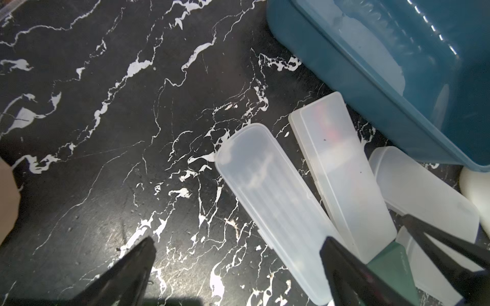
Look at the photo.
how far from the green case near (x=390, y=264) are the gripper tips right now
=> 248 mm.
Euclidean distance, fingertips → the blue box near (x=371, y=92)?
=> 208 mm.
